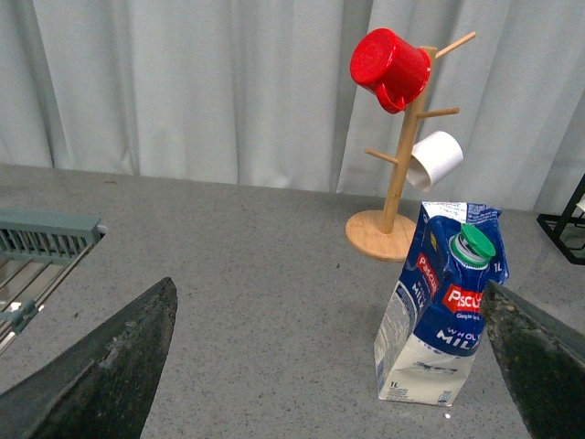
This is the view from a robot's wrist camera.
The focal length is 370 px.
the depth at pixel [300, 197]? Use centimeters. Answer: 70.5 cm
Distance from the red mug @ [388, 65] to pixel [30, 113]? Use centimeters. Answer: 66.9 cm
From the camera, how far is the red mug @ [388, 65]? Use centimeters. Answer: 40.0 cm
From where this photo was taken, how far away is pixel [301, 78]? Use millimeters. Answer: 609 mm
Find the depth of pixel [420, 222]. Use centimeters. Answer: 31.5 cm
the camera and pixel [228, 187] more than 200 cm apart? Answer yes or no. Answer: no
